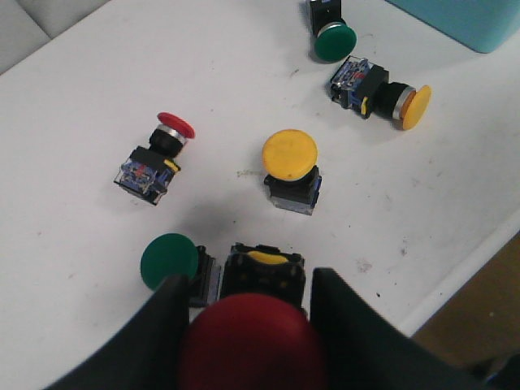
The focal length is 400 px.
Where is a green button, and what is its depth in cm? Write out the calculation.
Location: (172, 253)
Edges: (141, 267), (197, 250)
Apparent size = sqrt((197 - 141)^2 + (267 - 250)^2) = 59 px
True size ≈ 3.6 cm
Distance = focal length * true size / apparent size = 400 * 3.6 / 59 = 24.4 cm
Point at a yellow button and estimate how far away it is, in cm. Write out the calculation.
Location: (289, 152)
Edges: (262, 155), (317, 155)
Apparent size = 317 - 262 = 55 px
True size ≈ 3.4 cm
Distance = focal length * true size / apparent size = 400 * 3.4 / 55 = 24.7 cm
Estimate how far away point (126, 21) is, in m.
0.440
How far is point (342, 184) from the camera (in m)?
0.322
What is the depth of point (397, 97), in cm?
30.1
